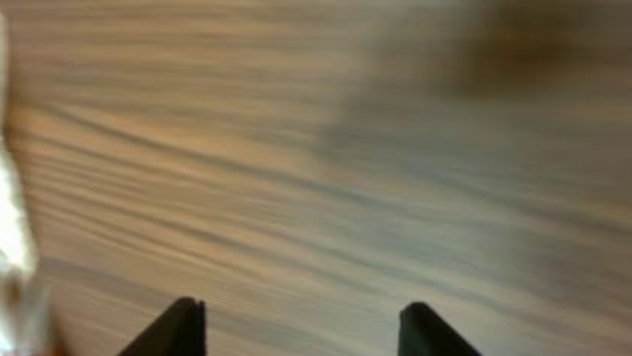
What's the z-distance of the point at column 268, row 343 from the camera? I need it in millimetres. About 187 millimetres.
From the camera, how far is the point at column 205, row 139? I need it in millimetres. About 154 millimetres.
Is the point at column 555, row 210 set back farther from the camera than the point at column 76, row 162? No.
What depth would a depth sensor at the camera report for the point at column 590, row 49? I need it in millimetres. About 108 millimetres.
How far away from the viewer does the point at column 532, row 206 sit? I need it in millimetres. About 129 millimetres.
